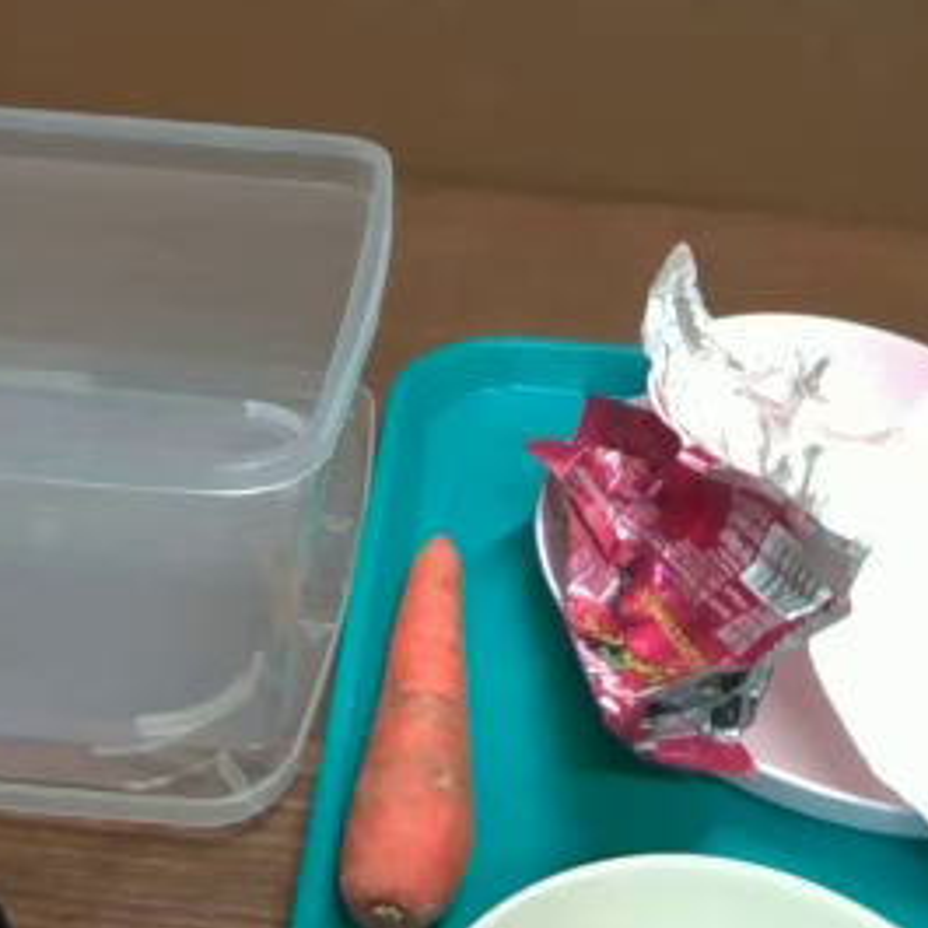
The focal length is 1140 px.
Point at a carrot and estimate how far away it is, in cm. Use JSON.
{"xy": [407, 849], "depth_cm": 23.9}
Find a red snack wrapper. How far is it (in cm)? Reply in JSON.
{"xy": [712, 572], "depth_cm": 29.8}
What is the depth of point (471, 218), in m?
0.581
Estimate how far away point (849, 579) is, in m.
0.256
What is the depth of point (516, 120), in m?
0.601
